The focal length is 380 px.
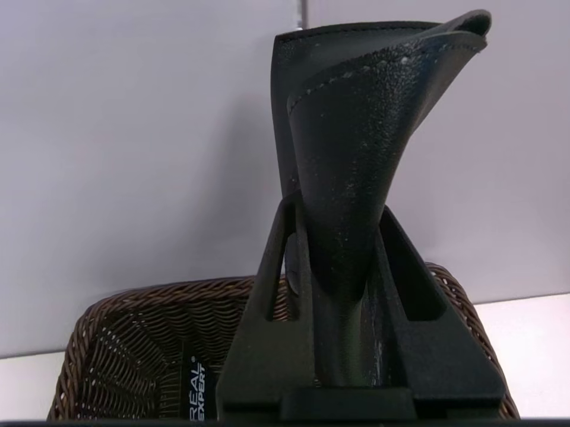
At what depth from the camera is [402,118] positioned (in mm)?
85

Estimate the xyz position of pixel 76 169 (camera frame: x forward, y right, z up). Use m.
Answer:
(0.215, -0.115, 0.024)

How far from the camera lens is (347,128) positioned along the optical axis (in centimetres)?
8.7

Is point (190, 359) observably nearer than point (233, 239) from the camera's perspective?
No

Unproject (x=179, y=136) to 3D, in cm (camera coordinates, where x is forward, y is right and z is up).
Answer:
(20.2, -5.5, 4.0)

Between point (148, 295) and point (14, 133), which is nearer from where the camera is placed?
point (14, 133)

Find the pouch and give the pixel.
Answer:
[354, 178]

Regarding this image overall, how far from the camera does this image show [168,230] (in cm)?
26.1

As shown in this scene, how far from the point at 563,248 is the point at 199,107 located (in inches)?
12.81

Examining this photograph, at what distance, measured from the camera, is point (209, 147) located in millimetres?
210

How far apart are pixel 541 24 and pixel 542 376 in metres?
0.32

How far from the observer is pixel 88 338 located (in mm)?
284

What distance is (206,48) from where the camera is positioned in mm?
168

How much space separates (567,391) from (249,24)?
0.41 meters

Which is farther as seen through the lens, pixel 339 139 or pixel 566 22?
pixel 566 22

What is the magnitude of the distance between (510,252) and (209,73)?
28.7 centimetres

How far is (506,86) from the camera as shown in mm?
192

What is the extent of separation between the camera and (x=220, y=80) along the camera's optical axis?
18.0cm
